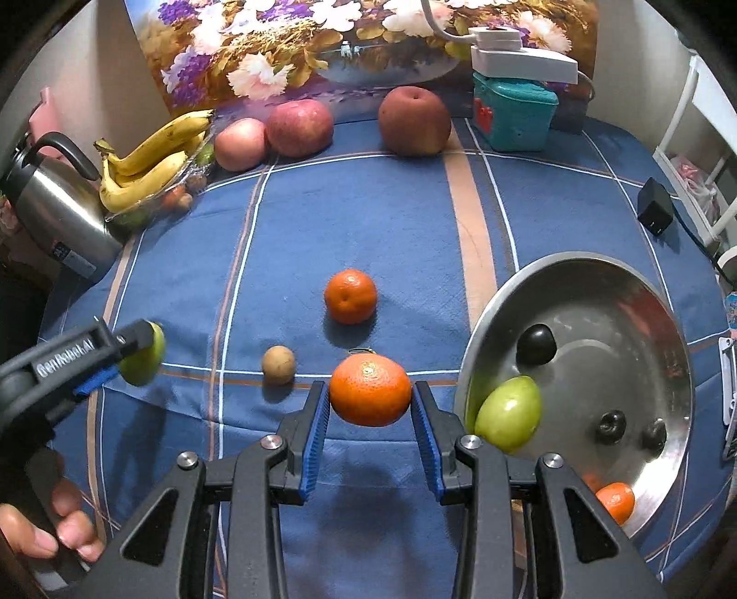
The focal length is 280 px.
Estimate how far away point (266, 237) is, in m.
0.249
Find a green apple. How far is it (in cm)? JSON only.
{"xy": [508, 413], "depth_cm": 13.8}
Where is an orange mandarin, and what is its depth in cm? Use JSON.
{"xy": [369, 390], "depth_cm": 10.8}
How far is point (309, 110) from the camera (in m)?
0.242
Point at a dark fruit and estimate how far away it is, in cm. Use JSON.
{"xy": [535, 344], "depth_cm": 16.4}
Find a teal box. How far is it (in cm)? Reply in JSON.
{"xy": [514, 113], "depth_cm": 20.3}
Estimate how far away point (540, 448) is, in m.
0.155
